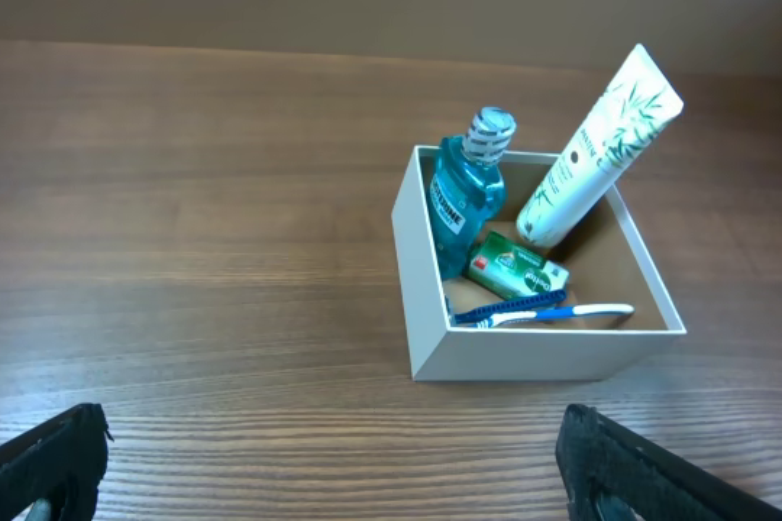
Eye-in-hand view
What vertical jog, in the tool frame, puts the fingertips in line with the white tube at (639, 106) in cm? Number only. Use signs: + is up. +2.4
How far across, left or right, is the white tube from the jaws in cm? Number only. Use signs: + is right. +22.4
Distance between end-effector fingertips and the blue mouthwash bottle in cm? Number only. 30.9
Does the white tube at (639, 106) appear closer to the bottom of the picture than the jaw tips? no
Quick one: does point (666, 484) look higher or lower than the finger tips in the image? lower
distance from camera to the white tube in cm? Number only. 34.2
